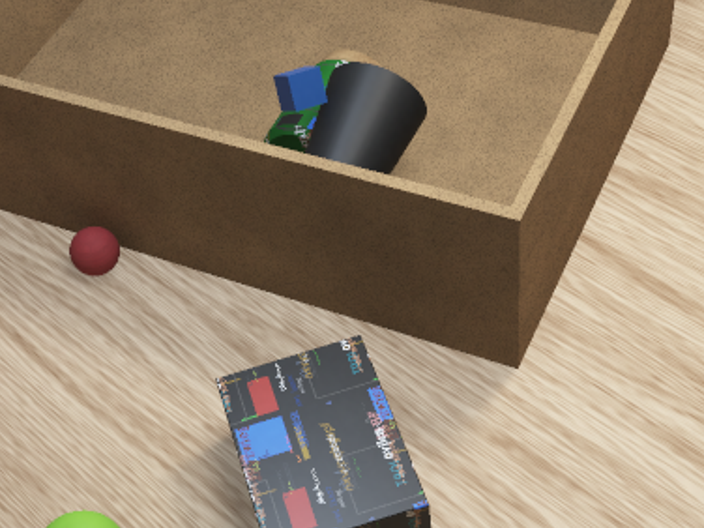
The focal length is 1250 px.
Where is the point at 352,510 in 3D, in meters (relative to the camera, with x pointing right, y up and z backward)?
(0.001, -0.163, -0.823)

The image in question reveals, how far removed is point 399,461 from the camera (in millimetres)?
844

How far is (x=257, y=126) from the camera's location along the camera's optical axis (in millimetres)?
1176

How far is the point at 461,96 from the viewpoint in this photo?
1.175 metres

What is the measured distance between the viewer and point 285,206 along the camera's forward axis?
94.7cm

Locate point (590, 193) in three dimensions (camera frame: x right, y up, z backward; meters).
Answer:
(0.196, 0.057, -1.047)

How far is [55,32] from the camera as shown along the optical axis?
129.9cm

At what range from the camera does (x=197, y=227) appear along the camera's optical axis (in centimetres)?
102.1

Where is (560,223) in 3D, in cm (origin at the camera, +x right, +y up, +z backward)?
(15.9, 3.0, -96.9)

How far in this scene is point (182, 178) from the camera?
979 millimetres

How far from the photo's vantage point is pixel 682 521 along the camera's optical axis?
877mm

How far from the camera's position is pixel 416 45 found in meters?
1.227
